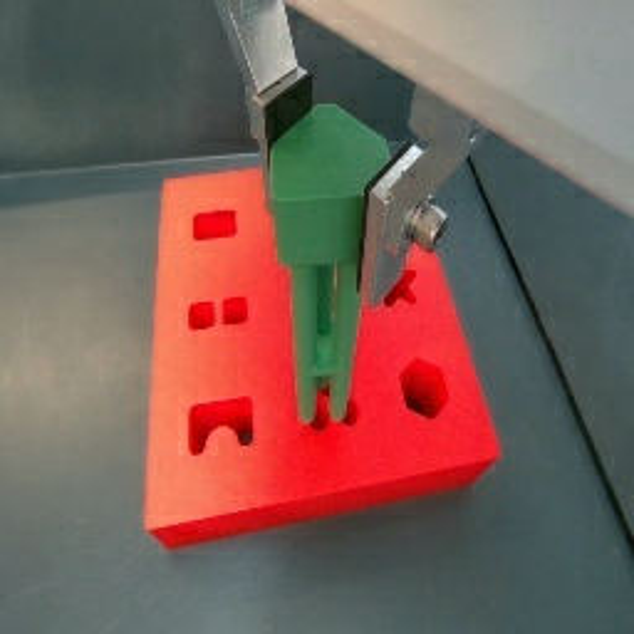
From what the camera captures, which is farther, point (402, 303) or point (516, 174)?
point (516, 174)

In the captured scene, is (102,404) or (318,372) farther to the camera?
(102,404)

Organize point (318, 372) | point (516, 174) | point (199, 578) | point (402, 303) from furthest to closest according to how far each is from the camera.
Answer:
1. point (516, 174)
2. point (402, 303)
3. point (199, 578)
4. point (318, 372)

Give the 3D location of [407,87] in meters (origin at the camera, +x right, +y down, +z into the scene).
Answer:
(0.106, -0.186, 0.416)

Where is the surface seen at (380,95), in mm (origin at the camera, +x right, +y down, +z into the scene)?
(76, -180, 416)

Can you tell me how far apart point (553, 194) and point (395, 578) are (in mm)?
295

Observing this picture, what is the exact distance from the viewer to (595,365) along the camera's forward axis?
31.3 centimetres

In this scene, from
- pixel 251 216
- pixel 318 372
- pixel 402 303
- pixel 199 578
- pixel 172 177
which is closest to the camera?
pixel 318 372

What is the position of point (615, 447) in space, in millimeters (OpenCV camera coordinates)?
(234, 75, 293)

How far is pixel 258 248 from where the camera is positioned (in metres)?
0.314

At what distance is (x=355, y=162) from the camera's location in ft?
0.426

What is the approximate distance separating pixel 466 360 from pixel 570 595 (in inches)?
5.42

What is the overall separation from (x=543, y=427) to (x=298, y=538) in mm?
211

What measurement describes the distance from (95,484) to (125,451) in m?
0.025

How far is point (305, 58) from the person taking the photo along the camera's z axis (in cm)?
38.0

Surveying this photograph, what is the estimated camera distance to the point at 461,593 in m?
0.261

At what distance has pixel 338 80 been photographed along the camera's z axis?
1.305ft

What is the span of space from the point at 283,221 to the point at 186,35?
1.002 feet

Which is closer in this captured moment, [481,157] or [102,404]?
[102,404]

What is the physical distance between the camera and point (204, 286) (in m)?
0.296

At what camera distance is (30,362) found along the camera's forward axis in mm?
316

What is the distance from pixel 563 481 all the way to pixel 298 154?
0.294 meters

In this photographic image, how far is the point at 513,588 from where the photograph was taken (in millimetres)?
264
